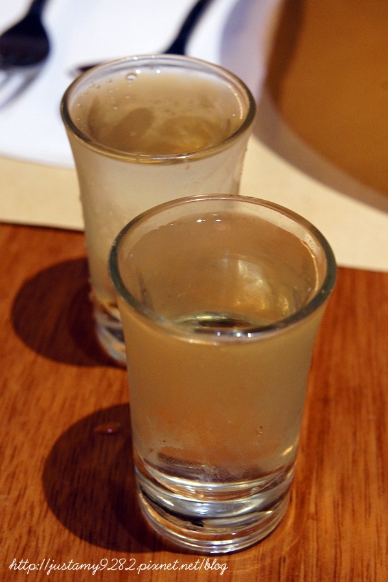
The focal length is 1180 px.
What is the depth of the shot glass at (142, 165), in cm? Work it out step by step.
Edges: (78, 77), (124, 363)
Physical size ≈ 7.9 cm
Apparent size = √((124 - 78)² + (363 - 77)²) = 290 px
Distance from the camera = focal length · physical size / apparent size = 1180 · 7.9 / 290 = 32.1 cm
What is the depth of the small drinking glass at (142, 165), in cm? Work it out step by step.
Edges: (78, 77), (124, 363)
Physical size ≈ 7.9 cm
Apparent size = √((124 - 78)² + (363 - 77)²) = 290 px
Distance from the camera = focal length · physical size / apparent size = 1180 · 7.9 / 290 = 32.1 cm
